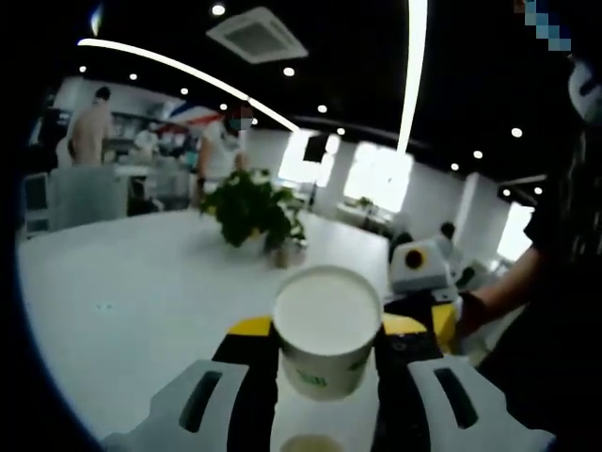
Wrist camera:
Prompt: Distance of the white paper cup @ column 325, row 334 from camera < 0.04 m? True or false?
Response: False

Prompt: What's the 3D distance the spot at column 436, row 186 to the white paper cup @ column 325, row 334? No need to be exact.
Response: 5.3 m

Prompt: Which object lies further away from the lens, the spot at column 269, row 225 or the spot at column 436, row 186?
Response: The spot at column 436, row 186

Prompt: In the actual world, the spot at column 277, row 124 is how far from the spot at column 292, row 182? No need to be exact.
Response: 1.9 m

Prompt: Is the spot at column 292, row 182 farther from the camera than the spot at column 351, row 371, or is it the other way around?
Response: The spot at column 292, row 182

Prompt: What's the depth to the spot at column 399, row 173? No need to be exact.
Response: 4.6 m

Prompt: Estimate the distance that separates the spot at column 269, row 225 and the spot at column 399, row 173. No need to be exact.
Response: 4.7 m

